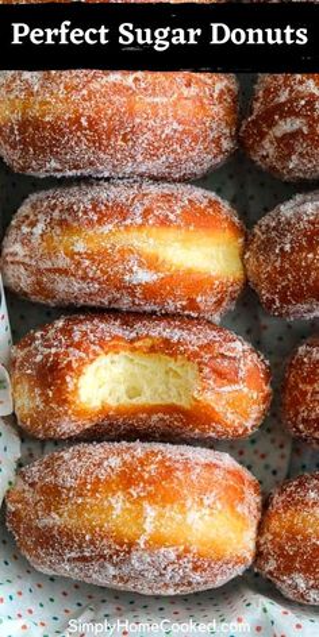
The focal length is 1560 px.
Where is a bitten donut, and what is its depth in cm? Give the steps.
Location: (138, 379)
Edge pixels: (11, 374), (268, 385)
Size in pixels = √((268 - 11)² + (385 - 374)²) = 257 px
Real size ≈ 8.8 cm
Distance = focal length · real size / size in pixels = 1560 · 8.8 / 257 = 53.4 cm
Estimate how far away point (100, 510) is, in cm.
51.5
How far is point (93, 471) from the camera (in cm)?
52.3
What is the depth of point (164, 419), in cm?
54.0
